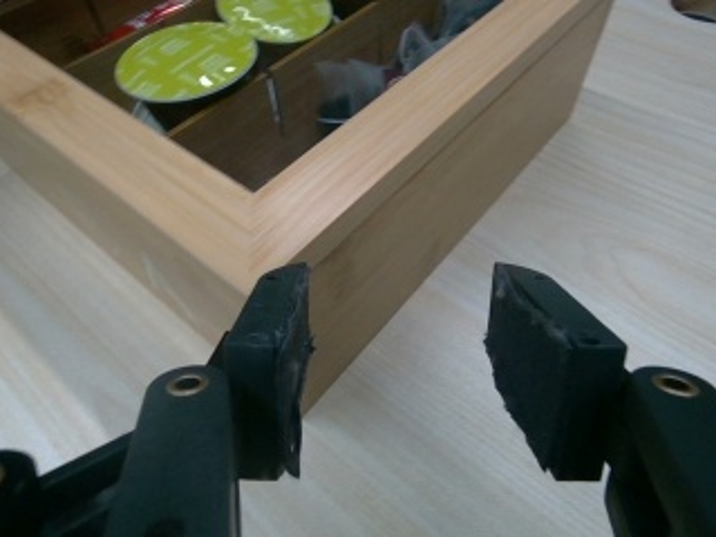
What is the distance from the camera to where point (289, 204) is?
13.0 cm

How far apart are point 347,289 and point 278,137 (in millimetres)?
89

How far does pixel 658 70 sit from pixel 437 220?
22.6cm

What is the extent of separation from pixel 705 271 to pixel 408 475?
162 millimetres

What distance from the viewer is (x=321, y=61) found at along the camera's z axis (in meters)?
0.207

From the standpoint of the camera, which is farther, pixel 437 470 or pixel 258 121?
pixel 258 121

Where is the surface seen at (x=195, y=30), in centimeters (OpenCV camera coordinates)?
(-6.6, -9.6, 19.5)

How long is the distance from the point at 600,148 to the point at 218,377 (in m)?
0.263

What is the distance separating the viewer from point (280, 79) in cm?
19.4

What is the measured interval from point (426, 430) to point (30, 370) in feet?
0.534

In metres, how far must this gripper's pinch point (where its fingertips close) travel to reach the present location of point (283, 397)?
0.046

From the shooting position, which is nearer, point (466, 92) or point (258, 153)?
point (466, 92)

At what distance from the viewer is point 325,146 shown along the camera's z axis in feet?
0.472

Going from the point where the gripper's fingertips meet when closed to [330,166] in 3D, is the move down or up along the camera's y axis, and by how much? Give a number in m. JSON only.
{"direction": "up", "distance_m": 0.035}

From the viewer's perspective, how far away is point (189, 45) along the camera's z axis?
0.618 ft

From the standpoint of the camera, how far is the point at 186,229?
127 millimetres

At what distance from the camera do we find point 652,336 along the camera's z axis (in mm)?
198

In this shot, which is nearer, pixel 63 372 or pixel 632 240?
pixel 63 372

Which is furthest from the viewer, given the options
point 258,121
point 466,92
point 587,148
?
point 587,148

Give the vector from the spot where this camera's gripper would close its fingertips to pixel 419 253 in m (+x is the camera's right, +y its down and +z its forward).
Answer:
(0.016, -0.012, 0.081)

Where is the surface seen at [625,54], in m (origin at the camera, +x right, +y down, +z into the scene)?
(0.177, -0.142, 0.320)

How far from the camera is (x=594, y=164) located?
259 mm

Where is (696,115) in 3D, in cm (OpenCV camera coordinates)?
(19.7, -8.9, 28.0)

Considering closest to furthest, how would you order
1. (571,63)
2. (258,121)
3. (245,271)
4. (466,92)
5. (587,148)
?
(245,271) → (466,92) → (258,121) → (571,63) → (587,148)

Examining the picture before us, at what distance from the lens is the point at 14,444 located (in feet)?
0.594

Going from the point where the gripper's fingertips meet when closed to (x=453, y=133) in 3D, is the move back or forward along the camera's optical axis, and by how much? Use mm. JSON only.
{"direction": "forward", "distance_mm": 46}

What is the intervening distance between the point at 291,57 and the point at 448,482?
17.1cm
